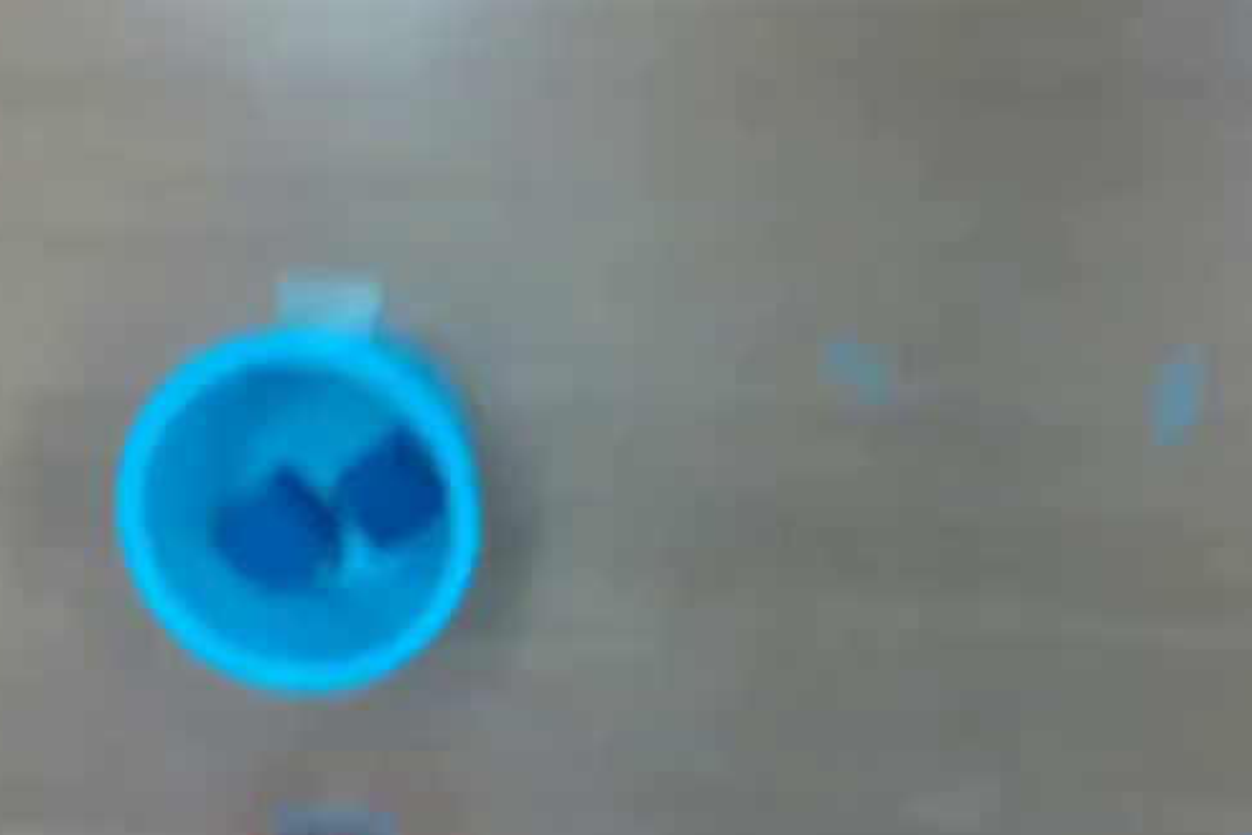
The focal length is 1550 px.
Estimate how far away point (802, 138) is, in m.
0.45
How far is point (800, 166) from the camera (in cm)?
44.9
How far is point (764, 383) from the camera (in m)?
0.47
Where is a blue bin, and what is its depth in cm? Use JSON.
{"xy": [314, 406], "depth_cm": 47.9}
